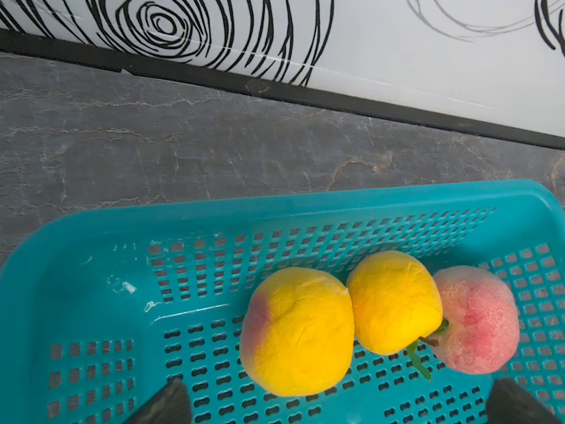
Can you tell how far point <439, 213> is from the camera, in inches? roughly 8.8 in
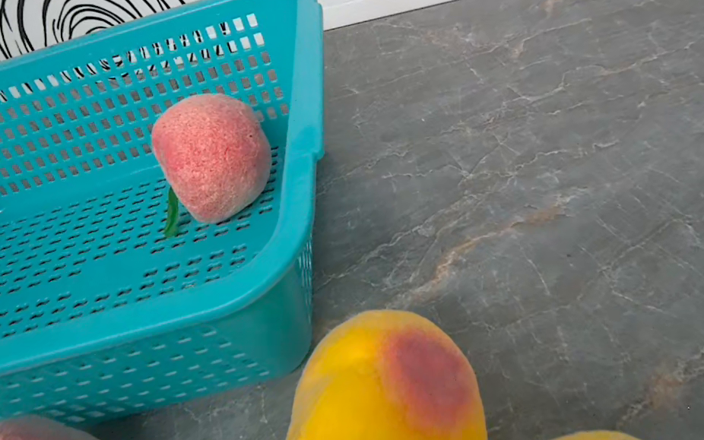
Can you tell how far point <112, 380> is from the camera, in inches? roughly 9.3 in
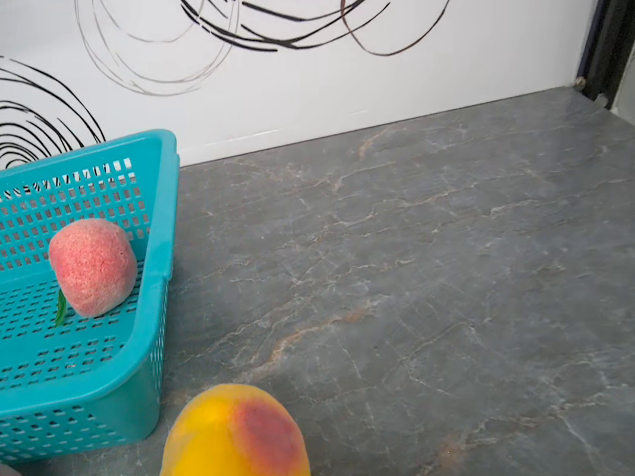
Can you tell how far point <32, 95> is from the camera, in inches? roughly 18.6 in
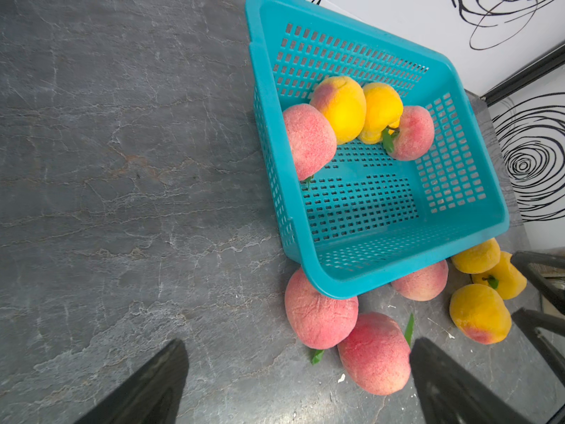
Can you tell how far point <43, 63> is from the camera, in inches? roughly 8.9 in
